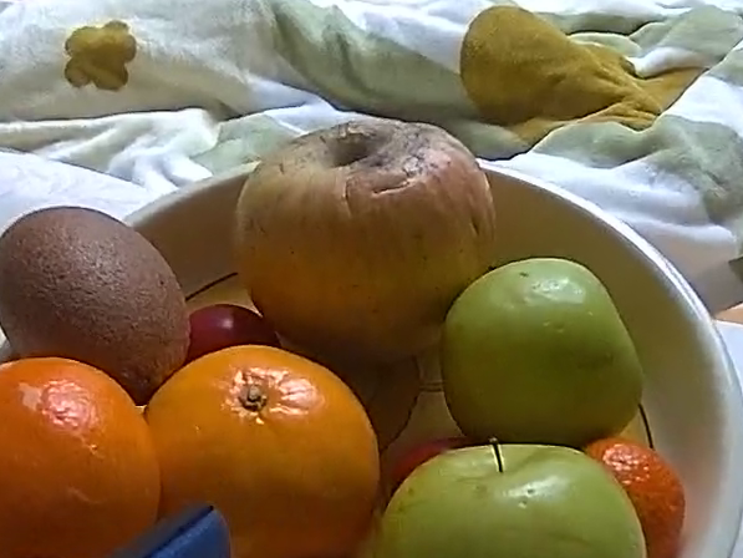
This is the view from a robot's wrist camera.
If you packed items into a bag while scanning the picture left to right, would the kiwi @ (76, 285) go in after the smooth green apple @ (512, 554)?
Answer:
no
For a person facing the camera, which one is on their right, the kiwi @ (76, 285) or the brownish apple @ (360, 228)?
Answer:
the kiwi
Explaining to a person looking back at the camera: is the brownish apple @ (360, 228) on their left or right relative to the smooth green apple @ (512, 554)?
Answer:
right
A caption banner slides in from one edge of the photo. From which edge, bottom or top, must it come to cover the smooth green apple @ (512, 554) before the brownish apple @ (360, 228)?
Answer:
bottom
